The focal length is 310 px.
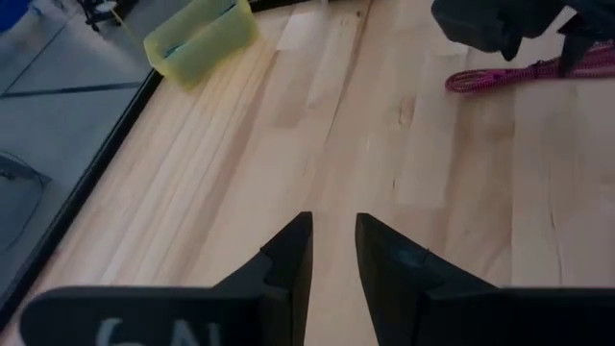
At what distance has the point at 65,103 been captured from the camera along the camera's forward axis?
2.926m

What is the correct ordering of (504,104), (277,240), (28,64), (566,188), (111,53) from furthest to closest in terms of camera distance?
(28,64) > (111,53) > (504,104) > (566,188) > (277,240)

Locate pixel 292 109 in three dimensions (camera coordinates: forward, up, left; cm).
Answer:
(41.6, 8.9, 2.3)

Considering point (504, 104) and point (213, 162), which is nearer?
point (504, 104)

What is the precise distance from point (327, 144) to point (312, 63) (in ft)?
0.496

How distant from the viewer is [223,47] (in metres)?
0.527

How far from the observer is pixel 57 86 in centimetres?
321.9

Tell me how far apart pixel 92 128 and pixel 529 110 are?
295.6cm

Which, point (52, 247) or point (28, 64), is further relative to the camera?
point (28, 64)

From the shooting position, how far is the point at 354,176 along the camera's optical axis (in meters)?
0.329

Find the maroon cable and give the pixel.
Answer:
(519, 75)

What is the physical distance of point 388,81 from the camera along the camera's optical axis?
37.8 cm

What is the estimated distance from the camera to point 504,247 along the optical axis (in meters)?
0.246

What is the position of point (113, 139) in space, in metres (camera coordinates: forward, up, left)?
(0.542, 0.064, 0.344)

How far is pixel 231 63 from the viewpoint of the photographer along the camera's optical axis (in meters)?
0.531

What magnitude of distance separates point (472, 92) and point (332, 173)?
170mm

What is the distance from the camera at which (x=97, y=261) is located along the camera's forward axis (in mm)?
412

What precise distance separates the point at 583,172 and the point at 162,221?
448 mm
